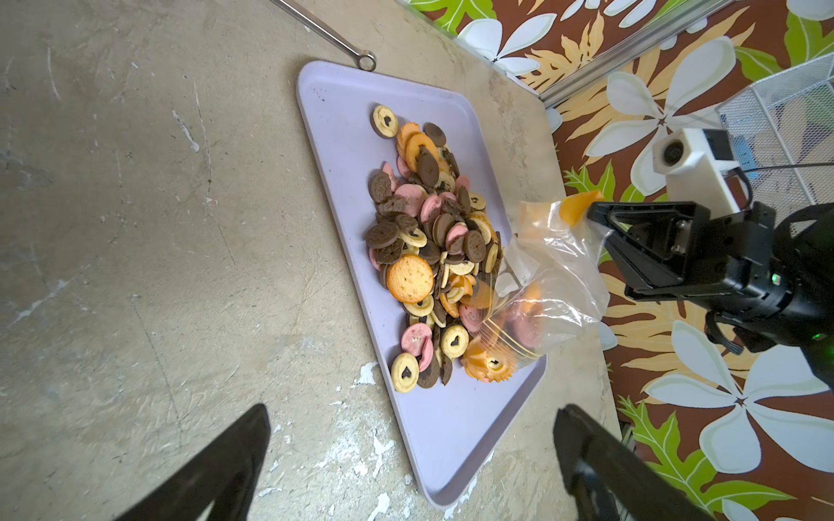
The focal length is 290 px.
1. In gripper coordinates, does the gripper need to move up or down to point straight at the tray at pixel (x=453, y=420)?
Down.
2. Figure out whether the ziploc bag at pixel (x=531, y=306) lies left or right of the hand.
Right.
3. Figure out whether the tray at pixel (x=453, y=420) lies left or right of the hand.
Right.
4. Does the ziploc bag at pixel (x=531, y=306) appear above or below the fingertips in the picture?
Above.
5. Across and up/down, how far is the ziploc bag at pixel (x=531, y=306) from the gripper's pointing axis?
Right 96 millimeters and down 55 millimeters.
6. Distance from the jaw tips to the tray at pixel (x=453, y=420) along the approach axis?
128 millimeters.
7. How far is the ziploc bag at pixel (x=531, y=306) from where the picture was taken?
241 millimeters.
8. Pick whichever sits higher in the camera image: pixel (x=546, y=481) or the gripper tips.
The gripper tips.
